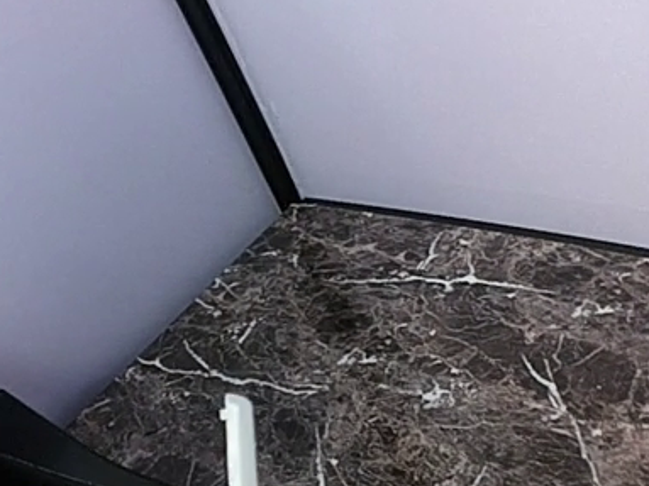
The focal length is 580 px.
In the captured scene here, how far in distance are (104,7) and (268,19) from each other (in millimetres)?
222

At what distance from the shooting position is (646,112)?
50.8cm

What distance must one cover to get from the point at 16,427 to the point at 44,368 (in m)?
0.626

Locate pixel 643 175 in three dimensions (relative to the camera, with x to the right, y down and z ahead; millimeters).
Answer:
(338, -72, 551)

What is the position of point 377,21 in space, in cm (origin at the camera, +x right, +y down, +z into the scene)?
(6.6, -25.7, 64.3)

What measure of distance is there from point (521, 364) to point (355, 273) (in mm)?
261

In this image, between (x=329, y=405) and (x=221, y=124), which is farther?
(x=221, y=124)

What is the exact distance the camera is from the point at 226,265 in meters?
0.907

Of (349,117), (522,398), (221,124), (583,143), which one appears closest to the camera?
(522,398)

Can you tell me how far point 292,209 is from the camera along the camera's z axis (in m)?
0.908

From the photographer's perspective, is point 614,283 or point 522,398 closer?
point 522,398

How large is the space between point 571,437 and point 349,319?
0.961ft

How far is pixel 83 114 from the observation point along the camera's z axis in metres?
0.694

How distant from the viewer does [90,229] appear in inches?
28.32

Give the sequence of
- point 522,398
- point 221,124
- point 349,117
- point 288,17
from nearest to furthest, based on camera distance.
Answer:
point 522,398 < point 288,17 < point 349,117 < point 221,124

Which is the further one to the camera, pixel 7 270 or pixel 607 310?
pixel 7 270

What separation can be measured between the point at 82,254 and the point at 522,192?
1.845ft

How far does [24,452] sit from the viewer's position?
0.132 m

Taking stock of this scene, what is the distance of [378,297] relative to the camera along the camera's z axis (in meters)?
0.674

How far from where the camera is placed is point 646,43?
464 mm

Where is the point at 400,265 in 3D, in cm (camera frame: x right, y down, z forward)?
(9.3, 2.6, 70.5)

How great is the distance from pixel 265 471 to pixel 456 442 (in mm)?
184

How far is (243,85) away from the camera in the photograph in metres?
0.857
